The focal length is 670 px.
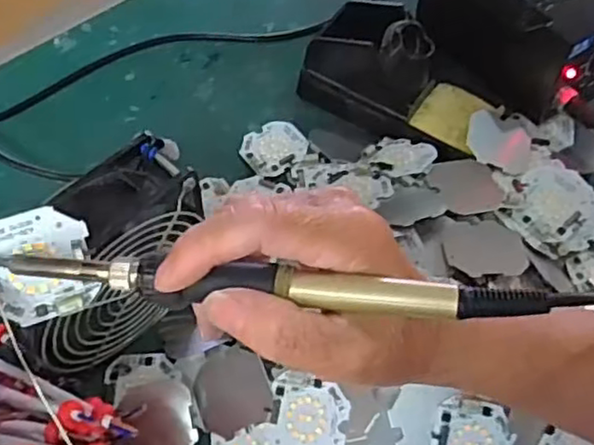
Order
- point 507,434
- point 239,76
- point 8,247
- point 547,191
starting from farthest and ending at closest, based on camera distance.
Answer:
point 239,76, point 547,191, point 507,434, point 8,247

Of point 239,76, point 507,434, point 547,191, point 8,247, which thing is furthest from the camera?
point 239,76

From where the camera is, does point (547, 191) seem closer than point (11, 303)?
No

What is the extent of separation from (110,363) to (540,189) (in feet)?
1.00

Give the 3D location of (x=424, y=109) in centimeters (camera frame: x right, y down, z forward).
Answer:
(9.6, -8.6, 50.4)

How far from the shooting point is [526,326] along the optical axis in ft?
0.91

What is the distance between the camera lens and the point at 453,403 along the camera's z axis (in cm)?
36.6

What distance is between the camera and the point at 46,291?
280 mm

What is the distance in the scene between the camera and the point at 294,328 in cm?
23.4

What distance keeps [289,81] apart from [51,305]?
0.31 meters

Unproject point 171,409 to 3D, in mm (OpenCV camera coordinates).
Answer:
(-73, 108, 392)

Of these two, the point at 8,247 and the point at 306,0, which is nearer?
the point at 8,247

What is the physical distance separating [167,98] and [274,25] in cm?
11.7

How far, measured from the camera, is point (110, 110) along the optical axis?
519mm

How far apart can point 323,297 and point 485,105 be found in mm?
322

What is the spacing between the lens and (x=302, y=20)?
1.885ft

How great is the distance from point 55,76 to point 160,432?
0.30m

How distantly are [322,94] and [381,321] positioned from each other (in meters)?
0.30

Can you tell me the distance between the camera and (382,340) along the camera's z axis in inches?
9.77

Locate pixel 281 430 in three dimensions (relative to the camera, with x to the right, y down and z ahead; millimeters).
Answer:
(-9, 113, 371)

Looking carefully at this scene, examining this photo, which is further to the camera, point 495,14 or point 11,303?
point 495,14

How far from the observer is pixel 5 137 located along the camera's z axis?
0.49 m

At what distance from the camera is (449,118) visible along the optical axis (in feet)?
1.64
